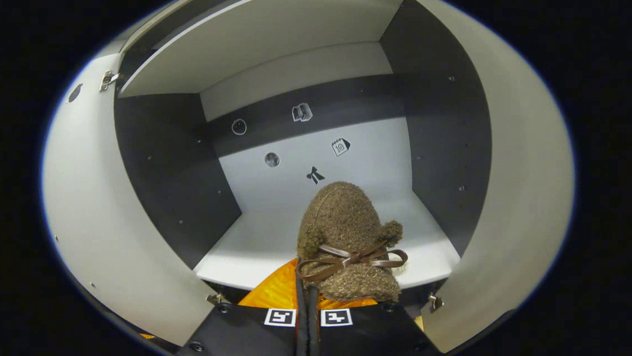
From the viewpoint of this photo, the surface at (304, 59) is 31.9 centimeters away.
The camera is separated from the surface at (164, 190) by 25.2 centimeters.
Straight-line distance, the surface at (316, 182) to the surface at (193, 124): 36.0 centimeters.
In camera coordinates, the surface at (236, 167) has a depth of 44.2 centimeters.
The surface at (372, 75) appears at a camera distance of 31.7 centimeters.
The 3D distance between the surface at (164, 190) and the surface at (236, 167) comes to 21.5 centimeters.
